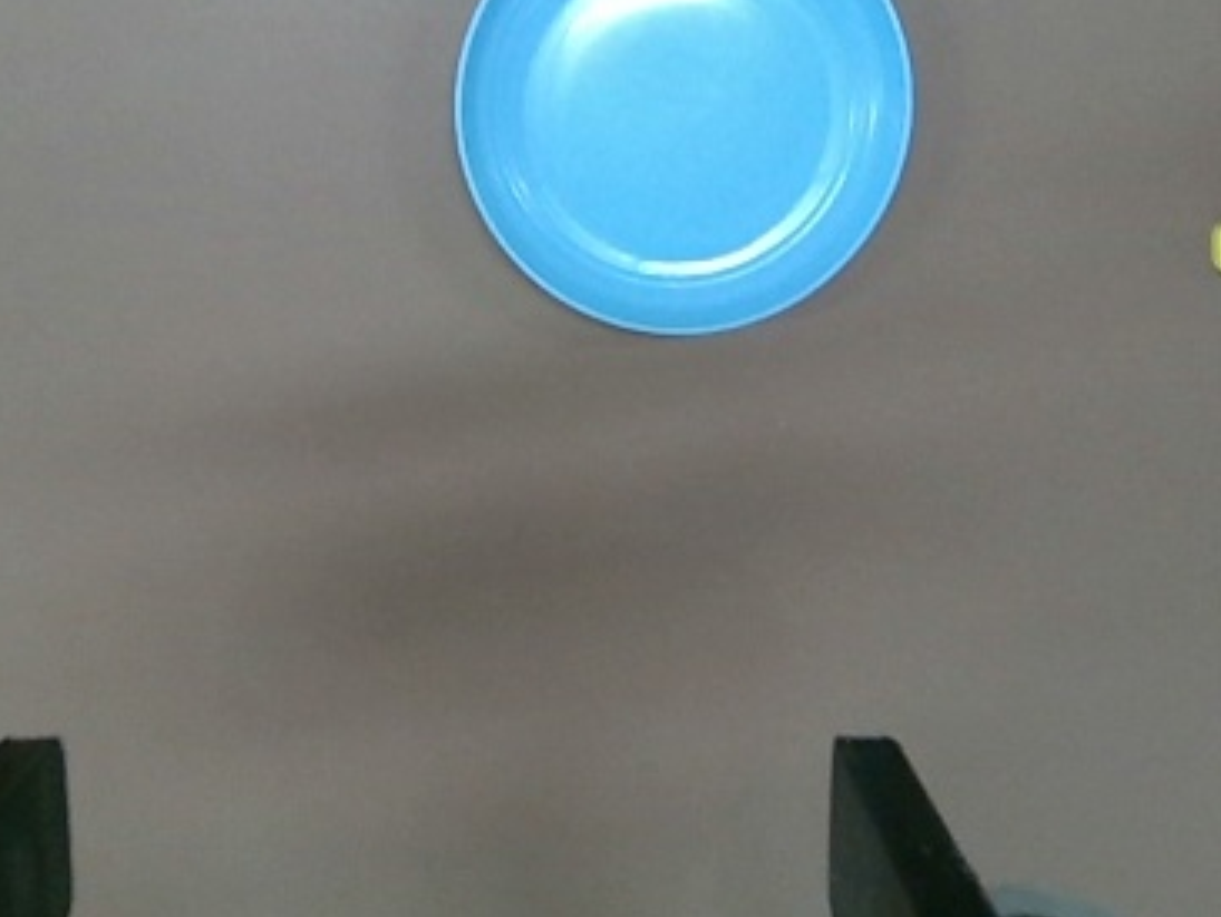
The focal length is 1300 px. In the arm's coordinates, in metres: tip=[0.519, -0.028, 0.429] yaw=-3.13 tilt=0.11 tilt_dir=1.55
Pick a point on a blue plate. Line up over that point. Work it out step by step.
Blue plate: at (684, 68)
Where the gripper would land: (516, 233)
Gap right in the image ~ 0.075 m
Gap up in the image ~ 0.070 m
Image right, in the arm's axes = (cos(yaw), sin(yaw)) = (cos(-3.13), sin(-3.13)) = (-1.000, -0.012)
Image up, in the arm's axes = (-sin(yaw), cos(yaw)) = (0.012, -1.000)
Move = gap right * image right + gap up * image up = 0.075 * (-1.000, -0.012) + 0.070 * (0.012, -1.000) = (-0.074, -0.071) m
New position = tip + move = (0.519, -0.028) + (-0.074, -0.071) = (0.445, -0.099) m
Length of the move = sqrt((-0.074)**2 + (-0.071)**2) = 0.103 m
Lined up before the move (within 0.02 m)? 0.103 >= 0.02, so no
